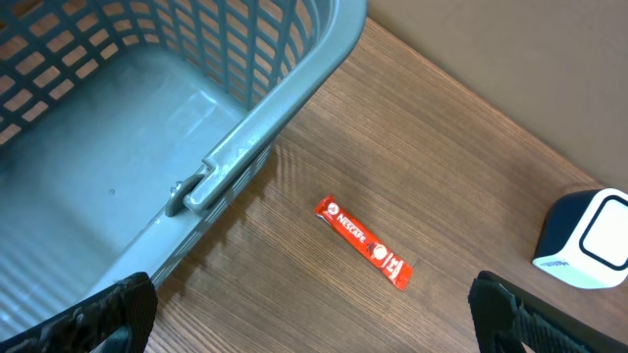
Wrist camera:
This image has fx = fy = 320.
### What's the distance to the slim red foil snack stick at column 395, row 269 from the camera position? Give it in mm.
419 mm from the camera.

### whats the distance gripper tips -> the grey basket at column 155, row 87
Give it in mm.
It measures 398 mm.

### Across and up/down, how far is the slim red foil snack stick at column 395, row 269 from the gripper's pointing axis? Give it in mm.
Move the gripper 107 mm right and 221 mm down.

